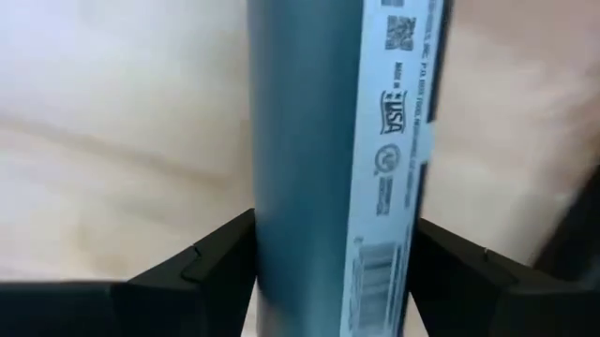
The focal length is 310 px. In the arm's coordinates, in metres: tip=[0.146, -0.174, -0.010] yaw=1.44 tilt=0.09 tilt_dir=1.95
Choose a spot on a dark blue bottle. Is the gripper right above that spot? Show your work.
Dark blue bottle: at (334, 140)
Where the gripper would land: (329, 221)
Gap right in the image ≈ -0.007 m
Gap up in the image ≈ 0.038 m
Image right, in the arm's axes = (cos(yaw), sin(yaw)) = (cos(1.44), sin(1.44)) = (0.130, 0.991)
Image up, in the arm's axes = (-sin(yaw), cos(yaw)) = (-0.991, 0.130)
Move = gap right × image right + gap up × image up = -0.007 × (0.130, 0.991) + 0.038 × (-0.991, 0.130) = (-0.039, -0.002) m
Target = tip + move = (0.146, -0.174) + (-0.039, -0.002) = (0.107, -0.176) m
Distance to move = √((-0.039)² + (-0.002)²) = 0.039 m
Lined up (within 0.02 m)? 0.039 ≥ 0.02, so no
